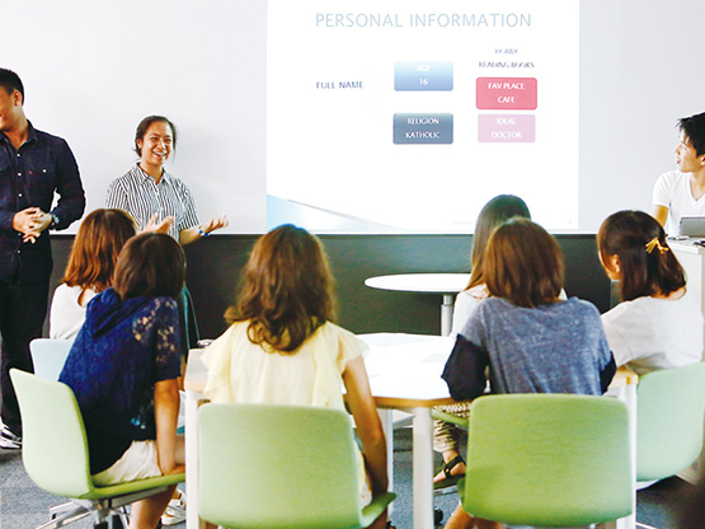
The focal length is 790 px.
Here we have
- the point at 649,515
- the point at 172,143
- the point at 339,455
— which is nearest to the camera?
the point at 339,455

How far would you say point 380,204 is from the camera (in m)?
4.62

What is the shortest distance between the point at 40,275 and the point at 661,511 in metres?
3.17

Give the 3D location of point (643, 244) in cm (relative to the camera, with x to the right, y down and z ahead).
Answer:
(96, -7, 263)

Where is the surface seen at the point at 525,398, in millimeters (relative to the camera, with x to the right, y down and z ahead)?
(405, 314, 1861)

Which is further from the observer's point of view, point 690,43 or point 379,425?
point 690,43

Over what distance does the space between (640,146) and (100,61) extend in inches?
124

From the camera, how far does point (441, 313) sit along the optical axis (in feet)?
15.2

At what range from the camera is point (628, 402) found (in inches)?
89.3

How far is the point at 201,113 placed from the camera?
4.53 metres

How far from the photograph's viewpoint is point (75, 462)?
2148mm

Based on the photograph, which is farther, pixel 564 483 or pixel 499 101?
pixel 499 101

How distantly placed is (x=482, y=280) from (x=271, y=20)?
2.52m

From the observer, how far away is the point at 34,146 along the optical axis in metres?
4.08

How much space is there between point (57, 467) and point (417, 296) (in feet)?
9.18

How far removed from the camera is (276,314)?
1987 mm

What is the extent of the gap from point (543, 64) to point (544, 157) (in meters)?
0.53

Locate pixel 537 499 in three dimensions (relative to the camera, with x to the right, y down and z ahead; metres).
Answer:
(0.45, 0.57, 1.93)

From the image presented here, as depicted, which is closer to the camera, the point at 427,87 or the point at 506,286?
the point at 506,286

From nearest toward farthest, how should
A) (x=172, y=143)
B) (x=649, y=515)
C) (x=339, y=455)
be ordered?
(x=339, y=455) < (x=649, y=515) < (x=172, y=143)

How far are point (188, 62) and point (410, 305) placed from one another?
6.24ft

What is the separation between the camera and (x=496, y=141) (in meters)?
4.61

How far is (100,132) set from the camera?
178 inches
